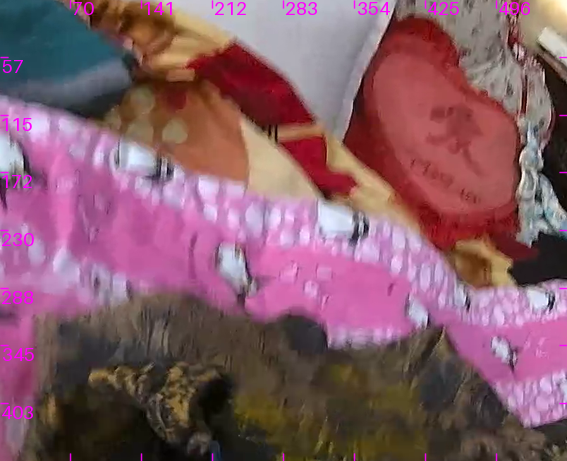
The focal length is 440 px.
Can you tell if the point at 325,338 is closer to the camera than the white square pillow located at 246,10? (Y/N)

Y

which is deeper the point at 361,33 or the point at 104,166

the point at 361,33

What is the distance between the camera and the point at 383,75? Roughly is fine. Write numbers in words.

sixty-six centimetres

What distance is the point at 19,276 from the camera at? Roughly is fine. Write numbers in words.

twenty centimetres

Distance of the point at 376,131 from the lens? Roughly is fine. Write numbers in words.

sixty-seven centimetres

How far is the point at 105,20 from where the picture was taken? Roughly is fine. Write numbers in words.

forty-five centimetres

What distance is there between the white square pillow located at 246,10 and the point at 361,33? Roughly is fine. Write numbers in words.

nineteen centimetres

